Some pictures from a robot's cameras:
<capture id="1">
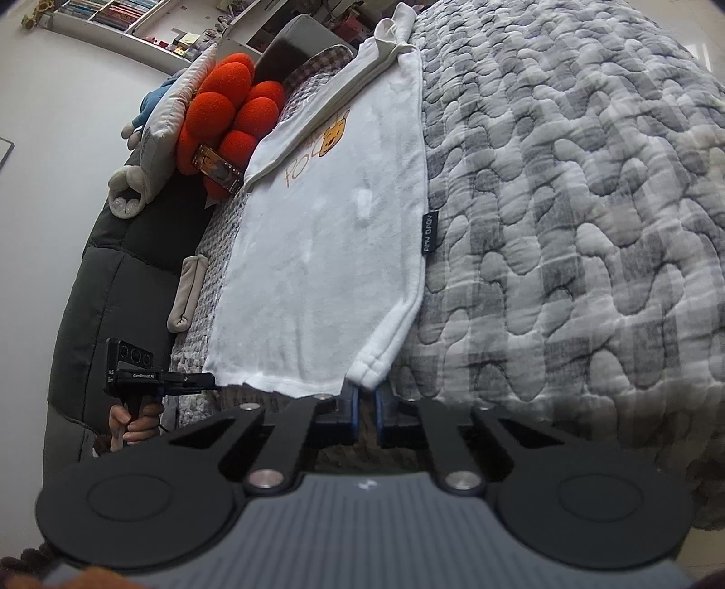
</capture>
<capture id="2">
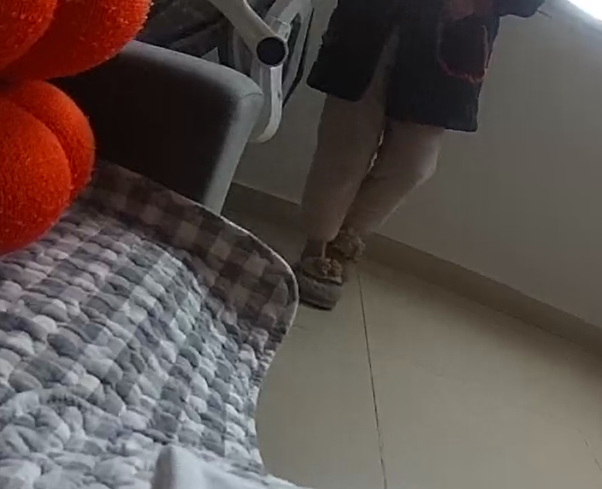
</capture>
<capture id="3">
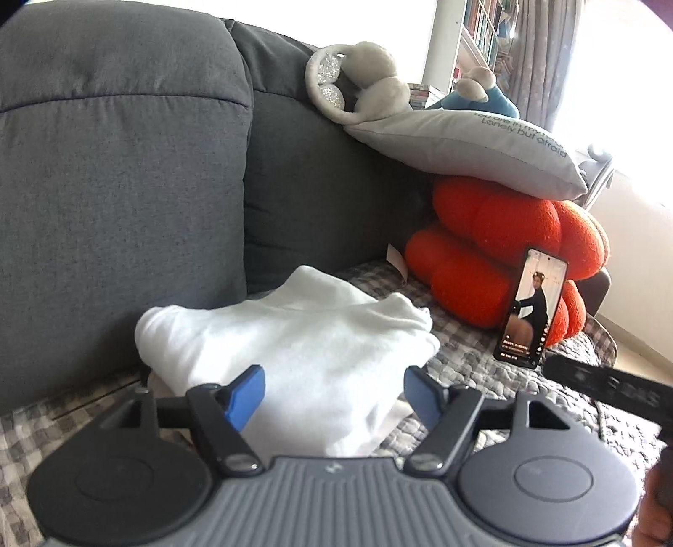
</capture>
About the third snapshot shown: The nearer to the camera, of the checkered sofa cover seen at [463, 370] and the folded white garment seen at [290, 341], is the folded white garment.
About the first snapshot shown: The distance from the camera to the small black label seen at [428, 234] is 170 millimeters.
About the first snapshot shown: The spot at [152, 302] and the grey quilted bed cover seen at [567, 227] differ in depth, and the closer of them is the grey quilted bed cover seen at [567, 227].
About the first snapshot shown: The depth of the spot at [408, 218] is 187 millimeters.
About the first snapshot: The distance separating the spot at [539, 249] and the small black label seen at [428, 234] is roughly 63 millimeters.
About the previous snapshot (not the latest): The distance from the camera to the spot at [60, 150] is 390 millimeters.
